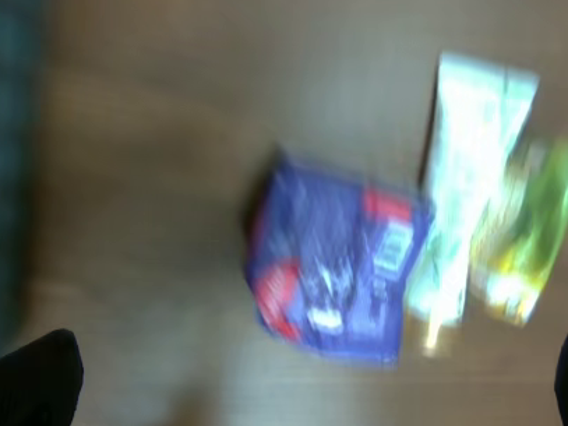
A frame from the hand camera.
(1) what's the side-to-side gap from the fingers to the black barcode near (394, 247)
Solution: Right: 5.8 centimetres
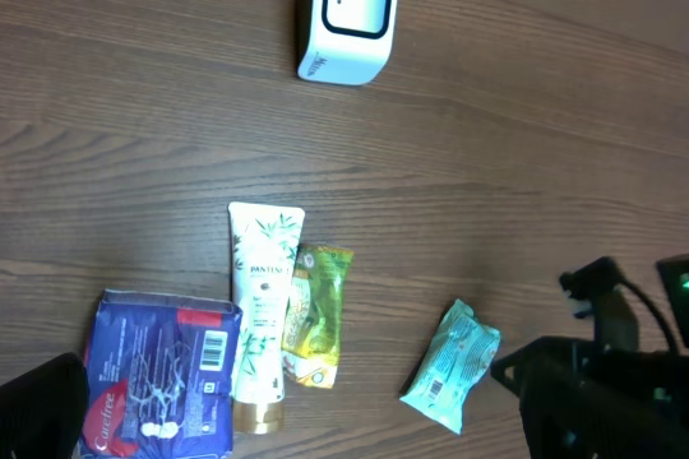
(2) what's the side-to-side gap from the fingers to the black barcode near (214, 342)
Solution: Left: 7.0 centimetres
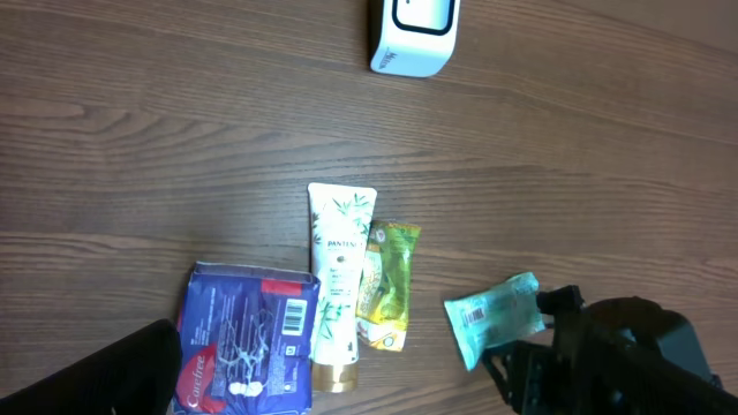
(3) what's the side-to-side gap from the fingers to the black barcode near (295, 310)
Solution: Left: 7.0 centimetres
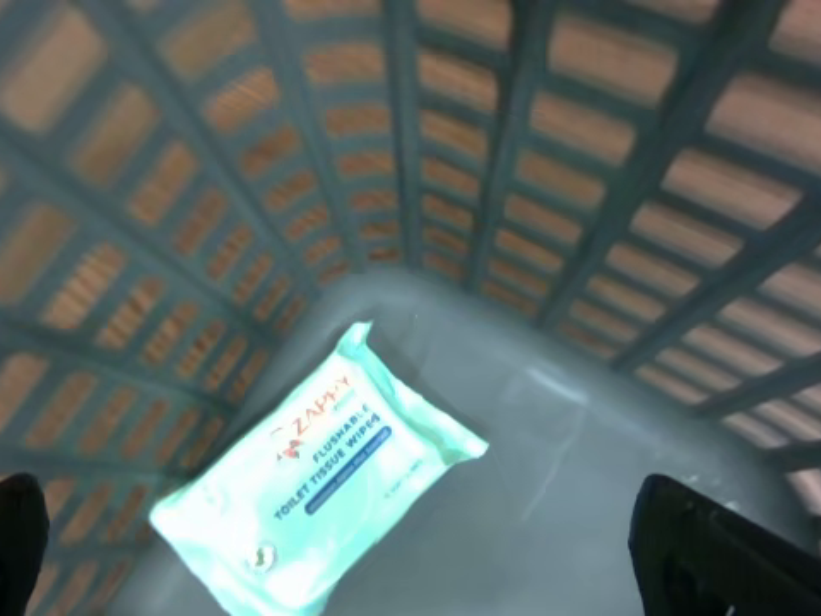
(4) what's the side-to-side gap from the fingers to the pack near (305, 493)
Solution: Left: 1.0 centimetres
